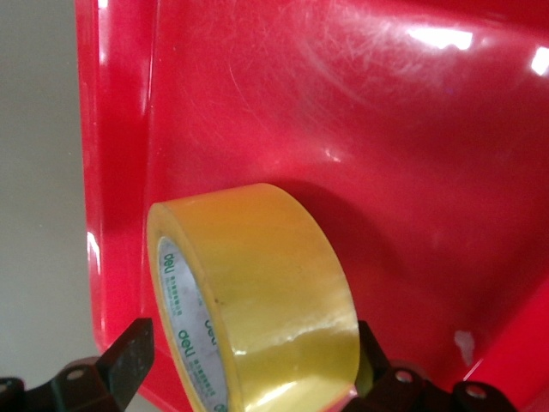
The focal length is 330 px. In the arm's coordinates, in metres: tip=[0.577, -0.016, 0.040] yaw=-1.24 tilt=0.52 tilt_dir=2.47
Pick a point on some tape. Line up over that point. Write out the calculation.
Tape: pixel (258, 315)
Spot straight below the gripper: (287, 283)
Gap right in the image ≈ 0.022 m, ignoring height (the point only appears left of the landing spot because of the viewpoint)
Gap up in the image ≈ 0.043 m, ignoring height (the point only appears below the landing spot because of the viewpoint)
Image right, in the arm's axes = (cos(yaw), sin(yaw)) = (cos(-1.24), sin(-1.24)) = (0.325, -0.946)
Image up, in the arm's axes = (-sin(yaw), cos(yaw)) = (0.946, 0.325)
Move = gap right × image right + gap up × image up = 0.022 × (0.325, -0.946) + 0.043 × (0.946, 0.325) = (0.048, -0.007) m
Goal = tip + move = (0.577, -0.016) + (0.048, -0.007) = (0.625, -0.023) m
Distance to move = √(0.048² + (-0.007)²) = 0.049 m
Lined up already (within 0.02 m)? 0.049 ≥ 0.02, so no
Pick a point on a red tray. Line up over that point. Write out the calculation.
Red tray: pixel (397, 115)
Spot straight below the gripper: (287, 283)
Gap right in the image ≈ 0.051 m
Gap up in the image ≈ 0.100 m
Image right, in the arm's axes = (cos(yaw), sin(yaw)) = (cos(-1.24), sin(-1.24)) = (0.325, -0.946)
Image up, in the arm's axes = (-sin(yaw), cos(yaw)) = (0.946, 0.325)
Move = gap right × image right + gap up × image up = 0.051 × (0.325, -0.946) + 0.100 × (0.946, 0.325) = (0.111, -0.016) m
Goal = tip + move = (0.577, -0.016) + (0.111, -0.016) = (0.688, -0.032) m
Distance to move = √(0.111² + (-0.016)²) = 0.112 m
Lined up already (within 0.02 m)? 0.112 ≥ 0.02, so no
